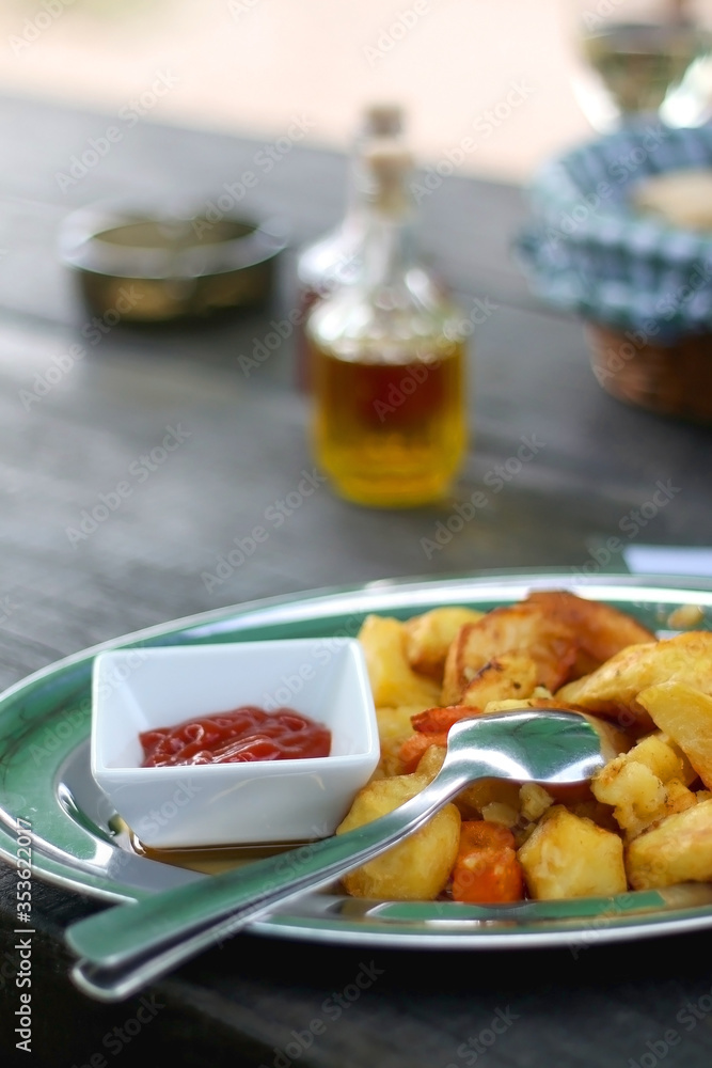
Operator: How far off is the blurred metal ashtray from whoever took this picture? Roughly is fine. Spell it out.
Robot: One hundred three centimetres
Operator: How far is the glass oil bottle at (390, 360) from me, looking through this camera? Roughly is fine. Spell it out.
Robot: Eighty-two centimetres
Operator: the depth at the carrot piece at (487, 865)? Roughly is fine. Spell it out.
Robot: Fifty-four centimetres
